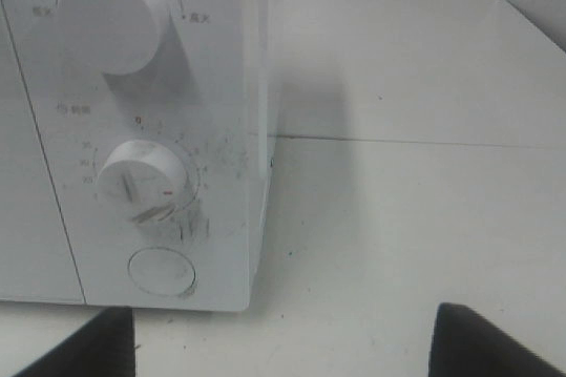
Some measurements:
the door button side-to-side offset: left: 6.1 cm
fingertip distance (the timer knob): 13.4 cm
